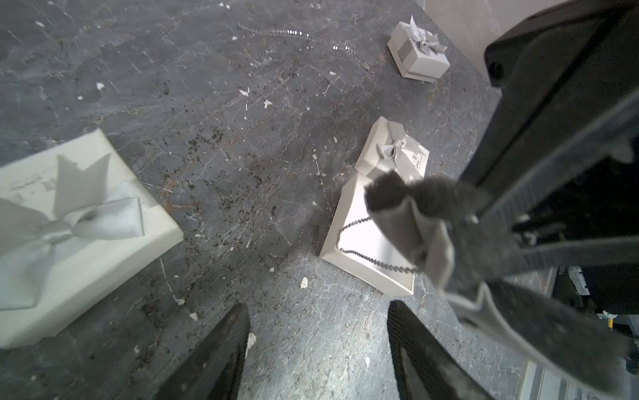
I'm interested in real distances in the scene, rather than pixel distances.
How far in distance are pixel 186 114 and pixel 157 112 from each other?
0.83 inches

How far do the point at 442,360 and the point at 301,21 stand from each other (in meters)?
0.377

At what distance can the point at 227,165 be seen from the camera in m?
0.192

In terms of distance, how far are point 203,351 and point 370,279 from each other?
144 millimetres

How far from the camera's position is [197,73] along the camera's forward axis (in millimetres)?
219

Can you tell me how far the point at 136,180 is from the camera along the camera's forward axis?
0.429ft

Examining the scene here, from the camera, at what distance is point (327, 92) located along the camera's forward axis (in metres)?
0.278

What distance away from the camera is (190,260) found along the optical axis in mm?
155

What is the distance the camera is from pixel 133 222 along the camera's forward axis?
11.8 cm

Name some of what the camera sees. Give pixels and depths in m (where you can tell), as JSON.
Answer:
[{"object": "necklace", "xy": [362, 256]}, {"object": "open box", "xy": [373, 278], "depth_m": 0.185}]

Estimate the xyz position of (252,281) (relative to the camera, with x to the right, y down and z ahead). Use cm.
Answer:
(-4.9, 6.2, 16.4)

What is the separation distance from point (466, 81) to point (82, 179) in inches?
22.37

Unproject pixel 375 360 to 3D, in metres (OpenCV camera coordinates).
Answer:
(0.044, 0.123, 0.173)

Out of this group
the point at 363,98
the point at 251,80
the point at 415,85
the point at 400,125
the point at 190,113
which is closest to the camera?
the point at 190,113

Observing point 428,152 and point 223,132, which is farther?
point 428,152

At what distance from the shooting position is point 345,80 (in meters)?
0.301

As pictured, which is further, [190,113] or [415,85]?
[415,85]

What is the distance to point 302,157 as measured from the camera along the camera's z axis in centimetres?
22.5
